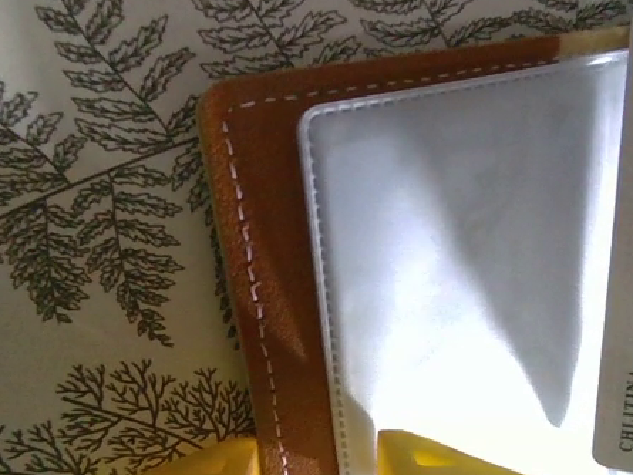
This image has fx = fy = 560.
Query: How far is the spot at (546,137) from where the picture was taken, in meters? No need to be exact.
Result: Depth: 0.10 m.
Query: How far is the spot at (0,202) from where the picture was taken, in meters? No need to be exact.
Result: Depth: 0.07 m.
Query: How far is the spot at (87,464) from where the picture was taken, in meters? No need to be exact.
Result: Depth: 0.08 m.
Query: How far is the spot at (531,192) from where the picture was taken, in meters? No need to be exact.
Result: Depth: 0.10 m.
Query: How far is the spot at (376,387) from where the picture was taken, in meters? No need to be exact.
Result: Depth: 0.09 m.
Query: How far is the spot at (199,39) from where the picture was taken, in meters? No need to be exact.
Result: Depth: 0.08 m.
